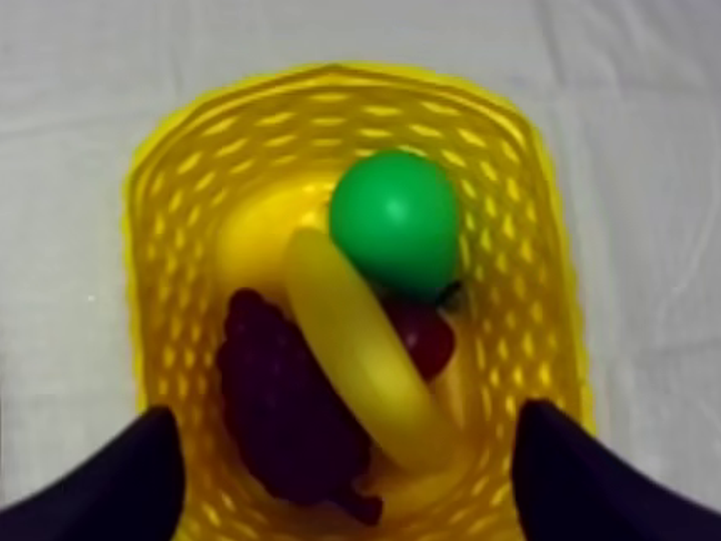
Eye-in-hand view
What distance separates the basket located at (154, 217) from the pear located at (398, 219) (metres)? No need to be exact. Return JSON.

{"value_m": 0.11}

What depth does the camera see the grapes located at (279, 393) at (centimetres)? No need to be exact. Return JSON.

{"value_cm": 29}

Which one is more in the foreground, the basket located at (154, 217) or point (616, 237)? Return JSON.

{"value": "basket located at (154, 217)"}

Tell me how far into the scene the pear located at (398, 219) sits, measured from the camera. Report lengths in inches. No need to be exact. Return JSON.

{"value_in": 12}

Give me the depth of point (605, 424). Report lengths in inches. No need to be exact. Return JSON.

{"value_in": 14}

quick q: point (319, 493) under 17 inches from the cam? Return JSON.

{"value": true}

